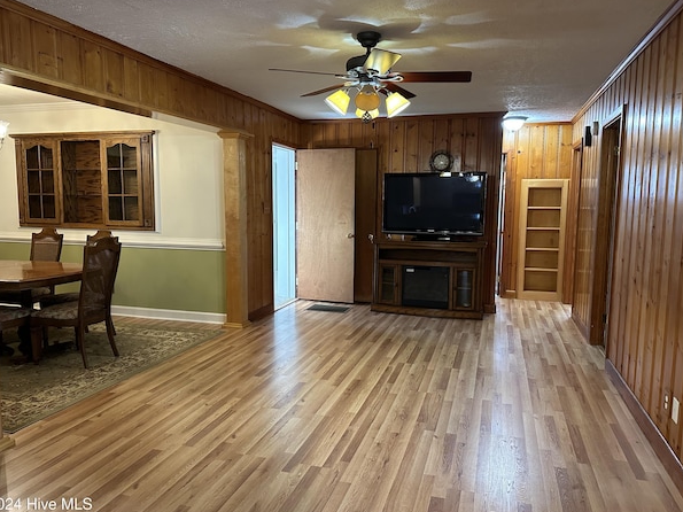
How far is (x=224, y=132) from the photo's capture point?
4777 mm

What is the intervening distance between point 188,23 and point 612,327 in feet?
12.3

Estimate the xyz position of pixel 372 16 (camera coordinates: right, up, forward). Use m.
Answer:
(0.18, 1.37, 2.72)

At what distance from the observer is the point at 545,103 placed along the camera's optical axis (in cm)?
512

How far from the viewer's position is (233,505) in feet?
6.96

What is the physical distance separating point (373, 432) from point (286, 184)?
4.46 m

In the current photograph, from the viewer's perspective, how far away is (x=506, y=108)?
542 cm

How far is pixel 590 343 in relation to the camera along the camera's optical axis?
4521 mm

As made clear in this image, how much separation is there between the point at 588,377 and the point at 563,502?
1.79 metres

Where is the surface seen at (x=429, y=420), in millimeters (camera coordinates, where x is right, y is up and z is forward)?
(546, -1018, 2948)

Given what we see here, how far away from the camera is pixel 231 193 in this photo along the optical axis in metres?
4.91

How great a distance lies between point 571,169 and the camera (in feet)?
21.0

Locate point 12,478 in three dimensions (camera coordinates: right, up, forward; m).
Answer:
(-1.60, -1.08, 2.33)

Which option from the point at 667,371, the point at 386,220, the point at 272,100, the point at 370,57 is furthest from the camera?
the point at 386,220

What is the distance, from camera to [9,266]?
4.30 meters

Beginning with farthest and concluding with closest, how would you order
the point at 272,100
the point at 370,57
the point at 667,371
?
the point at 272,100, the point at 370,57, the point at 667,371

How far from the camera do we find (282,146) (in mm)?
5971

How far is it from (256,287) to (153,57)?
2661mm

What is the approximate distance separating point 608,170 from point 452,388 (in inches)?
98.5

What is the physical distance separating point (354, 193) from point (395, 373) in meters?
2.99

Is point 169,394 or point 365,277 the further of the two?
point 365,277

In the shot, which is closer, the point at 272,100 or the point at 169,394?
the point at 169,394

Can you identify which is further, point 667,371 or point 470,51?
point 470,51
